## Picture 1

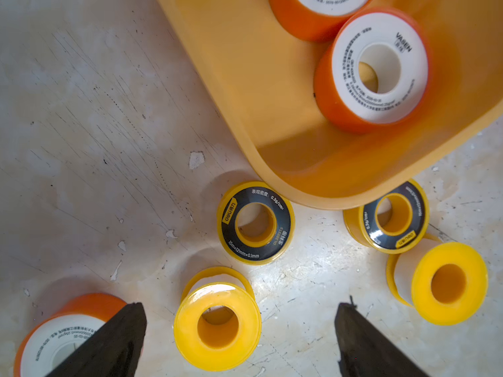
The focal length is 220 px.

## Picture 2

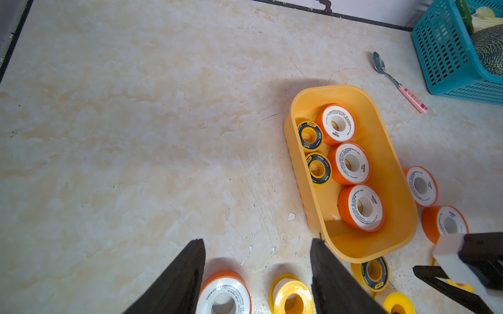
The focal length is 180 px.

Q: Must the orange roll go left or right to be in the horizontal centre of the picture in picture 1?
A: right
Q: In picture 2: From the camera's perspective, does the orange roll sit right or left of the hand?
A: right
